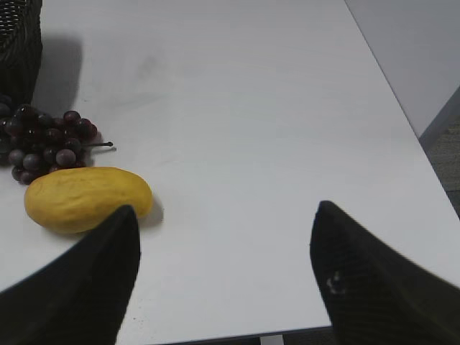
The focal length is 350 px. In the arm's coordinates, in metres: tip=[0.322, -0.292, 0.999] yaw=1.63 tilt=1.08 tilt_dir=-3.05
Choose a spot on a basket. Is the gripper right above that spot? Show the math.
Basket: at (21, 47)
Where the gripper would land: below the picture
Offset right in the picture ~ -0.254 m
Offset up in the picture ~ 0.325 m
Picture right, in the arm's axes = (cos(yaw), sin(yaw)) = (cos(1.63), sin(1.63)) = (-0.059, 0.998)
Picture up, in the arm's axes = (-sin(yaw), cos(yaw)) = (-0.998, -0.059)
Move = offset right * picture right + offset up * picture up = -0.254 * (-0.059, 0.998) + 0.325 * (-0.998, -0.059) = (-0.309, -0.273) m
Target = tip + move = (0.322, -0.292) + (-0.309, -0.273) = (0.013, -0.565) m
Distance to move = sqrt((-0.309)**2 + (-0.273)**2) = 0.412 m
Lined up (within 0.02 m)? 0.412 >= 0.02, so no
